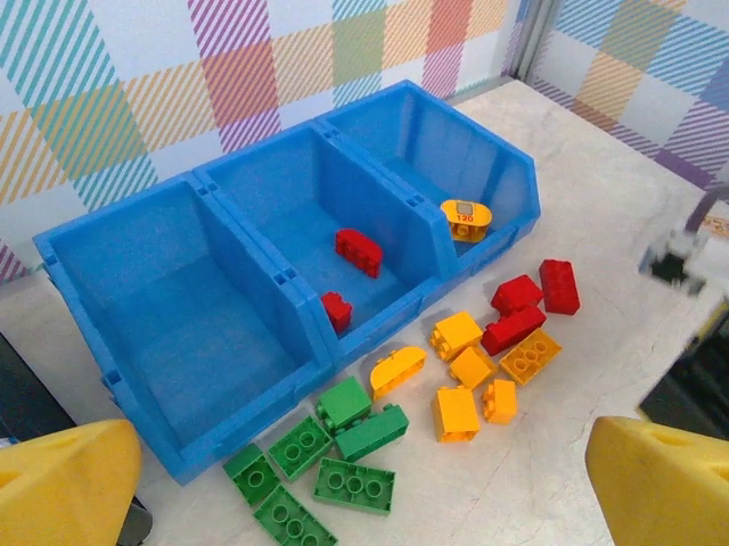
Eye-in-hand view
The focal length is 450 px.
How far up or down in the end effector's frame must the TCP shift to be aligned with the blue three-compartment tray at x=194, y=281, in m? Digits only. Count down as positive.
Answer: 0.154
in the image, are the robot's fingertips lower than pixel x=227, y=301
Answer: yes
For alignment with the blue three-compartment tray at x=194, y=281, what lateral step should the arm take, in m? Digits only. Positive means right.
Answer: -0.183
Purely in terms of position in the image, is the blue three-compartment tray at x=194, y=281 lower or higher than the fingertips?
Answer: higher
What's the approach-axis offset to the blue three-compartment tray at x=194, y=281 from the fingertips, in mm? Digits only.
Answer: 379
